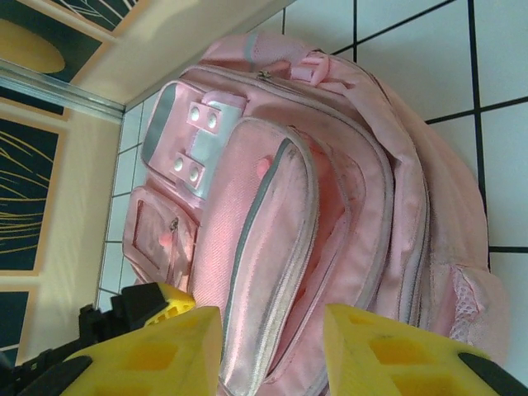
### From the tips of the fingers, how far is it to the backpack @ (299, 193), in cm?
13.2 cm

